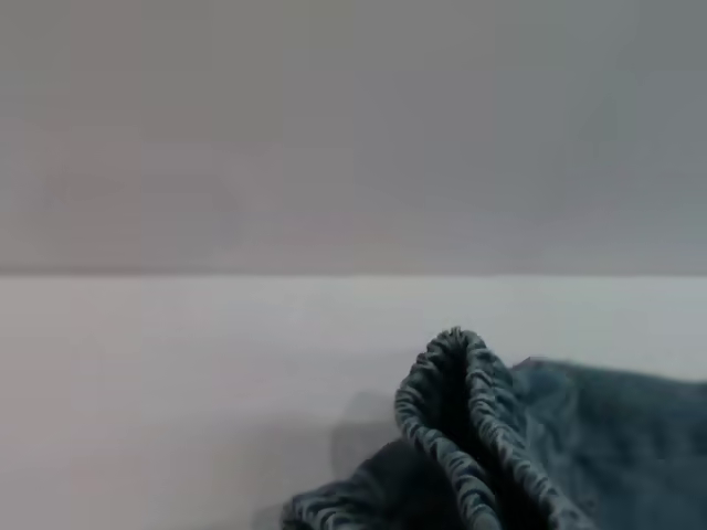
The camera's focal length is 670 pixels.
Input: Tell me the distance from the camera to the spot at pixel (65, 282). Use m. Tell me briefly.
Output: About 0.349m.
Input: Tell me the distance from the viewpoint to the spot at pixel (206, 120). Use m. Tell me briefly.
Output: Around 0.310m.
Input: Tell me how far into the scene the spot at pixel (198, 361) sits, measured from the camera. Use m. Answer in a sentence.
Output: The depth is 0.331m.
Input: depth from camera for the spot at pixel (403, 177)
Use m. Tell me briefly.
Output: 0.362m, roughly.
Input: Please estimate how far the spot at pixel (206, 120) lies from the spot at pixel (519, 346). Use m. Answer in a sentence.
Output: It comes to 0.213m.
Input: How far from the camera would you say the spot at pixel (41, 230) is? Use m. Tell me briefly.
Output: 0.336m.
